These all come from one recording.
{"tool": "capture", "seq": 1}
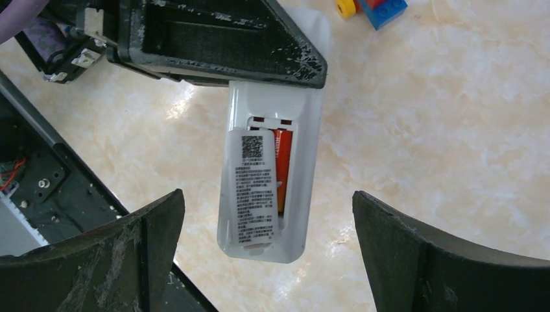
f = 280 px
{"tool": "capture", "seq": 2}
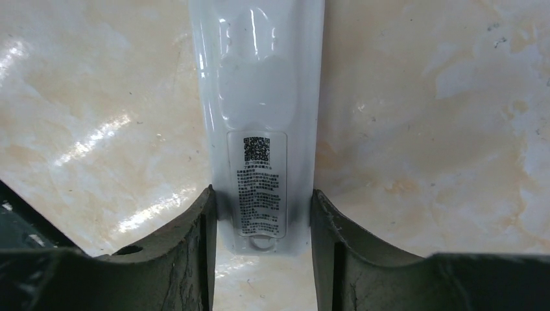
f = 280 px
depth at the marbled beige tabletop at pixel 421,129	128 millimetres
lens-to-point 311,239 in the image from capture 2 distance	133 millimetres
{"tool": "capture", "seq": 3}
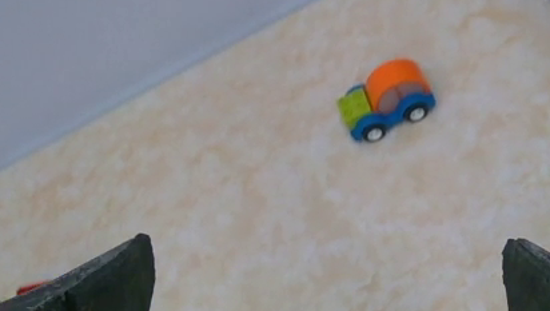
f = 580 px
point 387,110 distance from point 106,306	494 millimetres
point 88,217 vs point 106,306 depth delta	632 millimetres
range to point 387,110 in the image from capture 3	585 millimetres
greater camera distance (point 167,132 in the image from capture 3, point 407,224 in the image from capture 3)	point 167,132 in the image from capture 3
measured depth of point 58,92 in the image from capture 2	139 millimetres
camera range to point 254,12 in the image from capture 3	787 millimetres
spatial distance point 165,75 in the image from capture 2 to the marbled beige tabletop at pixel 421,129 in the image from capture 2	121 millimetres
